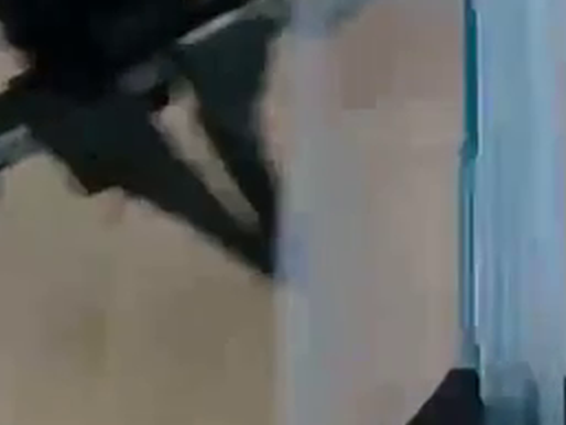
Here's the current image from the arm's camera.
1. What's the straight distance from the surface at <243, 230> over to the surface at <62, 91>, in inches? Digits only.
2.5
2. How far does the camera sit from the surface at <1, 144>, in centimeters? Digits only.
23.2
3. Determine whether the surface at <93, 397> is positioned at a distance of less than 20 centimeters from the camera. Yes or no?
no
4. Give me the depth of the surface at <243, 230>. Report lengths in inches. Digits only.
9.3
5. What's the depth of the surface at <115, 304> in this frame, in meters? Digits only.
0.333
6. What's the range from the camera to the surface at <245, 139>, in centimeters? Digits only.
23.5
